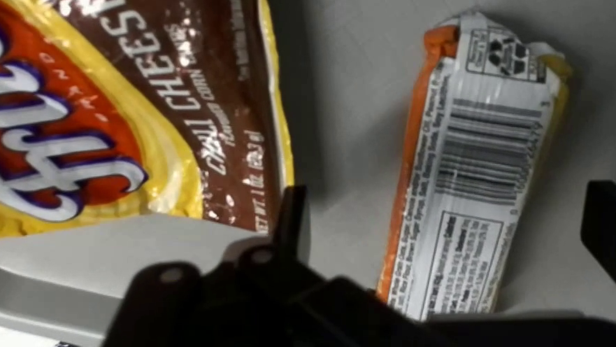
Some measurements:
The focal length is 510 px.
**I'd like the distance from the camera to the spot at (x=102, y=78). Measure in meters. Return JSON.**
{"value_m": 0.164}

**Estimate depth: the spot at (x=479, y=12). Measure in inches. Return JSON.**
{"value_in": 6.0}

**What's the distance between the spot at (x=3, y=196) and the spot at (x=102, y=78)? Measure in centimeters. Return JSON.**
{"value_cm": 5.8}

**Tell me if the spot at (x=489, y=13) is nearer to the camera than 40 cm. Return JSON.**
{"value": true}

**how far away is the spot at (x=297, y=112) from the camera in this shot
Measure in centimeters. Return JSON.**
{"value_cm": 18.3}

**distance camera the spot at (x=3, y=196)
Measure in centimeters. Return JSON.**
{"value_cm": 18.4}

